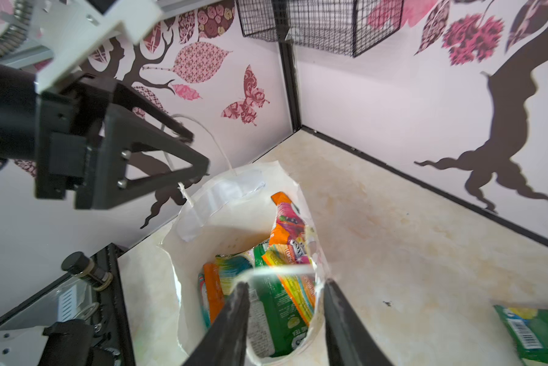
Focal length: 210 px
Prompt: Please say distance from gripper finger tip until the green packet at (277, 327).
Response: 21.8 centimeters.

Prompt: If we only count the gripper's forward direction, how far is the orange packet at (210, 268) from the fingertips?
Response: 16.6 centimeters.

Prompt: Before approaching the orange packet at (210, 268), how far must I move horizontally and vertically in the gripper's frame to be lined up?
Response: 12.0 centimeters left; 17.7 centimeters down.

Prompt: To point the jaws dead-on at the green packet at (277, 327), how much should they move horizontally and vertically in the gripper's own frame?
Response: 1.1 centimeters left; 19.6 centimeters down.

